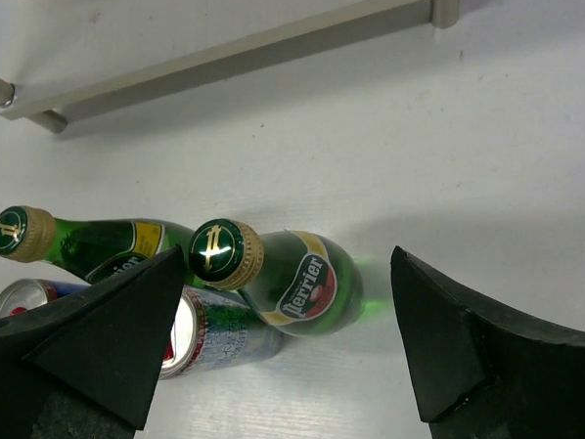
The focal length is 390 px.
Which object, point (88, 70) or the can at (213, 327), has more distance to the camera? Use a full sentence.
Depth comparison of point (88, 70) and the can at (213, 327): the farther is point (88, 70).
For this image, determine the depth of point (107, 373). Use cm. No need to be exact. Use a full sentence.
Seen from the camera, point (107, 373) lies at a depth of 9 cm.
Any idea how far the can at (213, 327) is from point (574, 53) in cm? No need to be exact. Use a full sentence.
A straight line from the can at (213, 327) to point (574, 53) would be 34 cm long.
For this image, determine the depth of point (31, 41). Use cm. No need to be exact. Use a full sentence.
The estimated depth of point (31, 41) from the camera is 43 cm.
